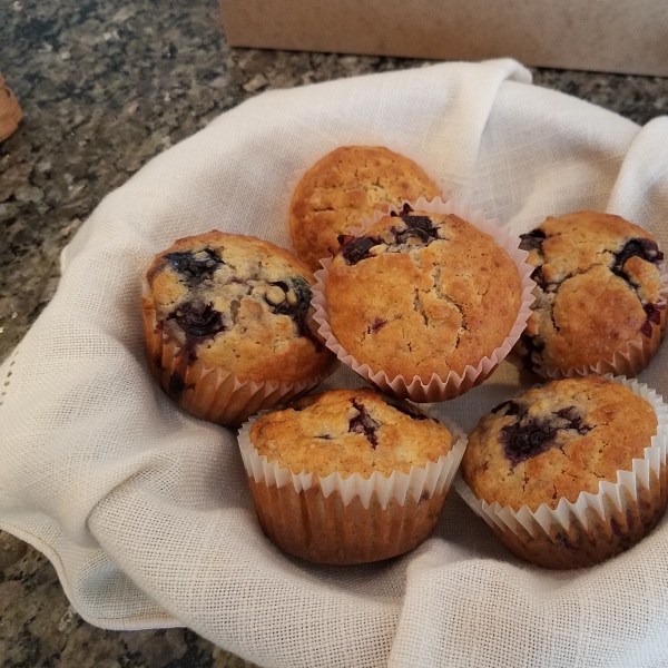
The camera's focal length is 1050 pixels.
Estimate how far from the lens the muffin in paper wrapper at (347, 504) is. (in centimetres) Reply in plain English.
In this image, the depth of the muffin in paper wrapper at (347, 504) is roughly 32.7 cm.
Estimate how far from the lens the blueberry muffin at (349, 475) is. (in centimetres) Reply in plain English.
In this image, the depth of the blueberry muffin at (349, 475) is roughly 32.3 cm.
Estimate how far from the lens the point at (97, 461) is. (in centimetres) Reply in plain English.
In this image, the depth of the point at (97, 461) is roughly 32.2 cm.
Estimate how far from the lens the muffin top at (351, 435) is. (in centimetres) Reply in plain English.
In this image, the depth of the muffin top at (351, 435) is roughly 33.3 cm.
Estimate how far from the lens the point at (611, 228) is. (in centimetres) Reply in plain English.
In this image, the depth of the point at (611, 228) is roughly 38.0 cm.
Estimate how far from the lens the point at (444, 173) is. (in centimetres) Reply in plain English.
In this image, the depth of the point at (444, 173) is roughly 42.7 cm.
